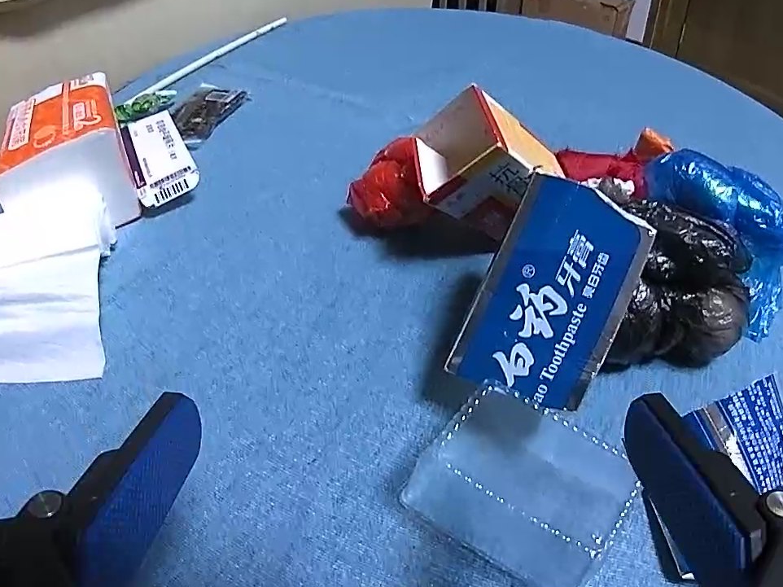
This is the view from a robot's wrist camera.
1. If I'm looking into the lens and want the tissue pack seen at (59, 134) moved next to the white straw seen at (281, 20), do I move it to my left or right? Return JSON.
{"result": "left"}
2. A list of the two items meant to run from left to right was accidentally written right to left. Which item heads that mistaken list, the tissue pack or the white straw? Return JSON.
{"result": "the white straw"}
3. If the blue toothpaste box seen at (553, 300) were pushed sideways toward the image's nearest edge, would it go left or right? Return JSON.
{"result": "right"}
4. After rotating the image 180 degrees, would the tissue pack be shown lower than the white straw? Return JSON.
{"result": "no"}
